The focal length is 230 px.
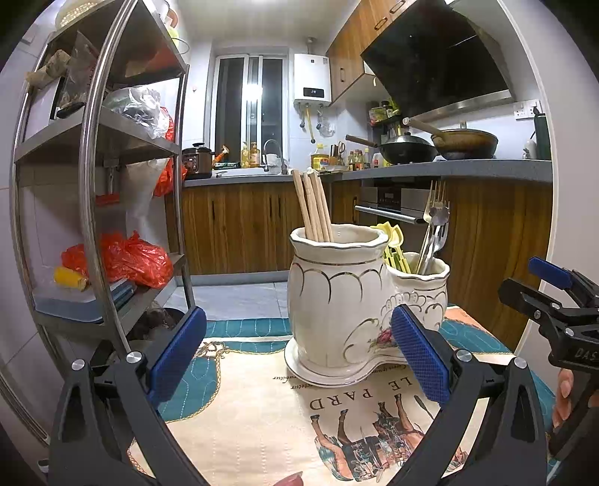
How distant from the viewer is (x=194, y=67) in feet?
5.01

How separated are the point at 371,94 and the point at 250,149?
121.0cm

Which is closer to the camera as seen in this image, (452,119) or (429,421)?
(429,421)

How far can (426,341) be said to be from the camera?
73mm

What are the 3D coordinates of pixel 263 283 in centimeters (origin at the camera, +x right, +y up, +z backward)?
(-24.6, -28.6, -169.0)

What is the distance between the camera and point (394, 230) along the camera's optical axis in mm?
250

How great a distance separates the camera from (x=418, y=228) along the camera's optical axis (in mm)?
710

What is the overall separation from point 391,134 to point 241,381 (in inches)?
74.36

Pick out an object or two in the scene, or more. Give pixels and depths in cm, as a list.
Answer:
- wooden chopsticks (313, 204): 22.2 cm
- kitchen counter (449, 168): 50.3 cm
- sink tap (284, 166): 193.8 cm
- rice cooker (197, 161): 150.6 cm
- printed cloth (262, 411): 16.8 cm
- white ceramic holder (337, 299): 16.4 cm

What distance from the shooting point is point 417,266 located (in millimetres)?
239

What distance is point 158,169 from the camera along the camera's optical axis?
0.78m

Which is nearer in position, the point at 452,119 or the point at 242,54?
the point at 452,119

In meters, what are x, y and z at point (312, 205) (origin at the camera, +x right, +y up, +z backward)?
(0.015, 0.039, -0.222)

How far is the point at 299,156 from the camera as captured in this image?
2033mm

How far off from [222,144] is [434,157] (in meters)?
1.84

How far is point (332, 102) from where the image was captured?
1.83 meters

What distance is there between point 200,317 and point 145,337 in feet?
3.06

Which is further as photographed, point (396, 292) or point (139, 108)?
point (139, 108)
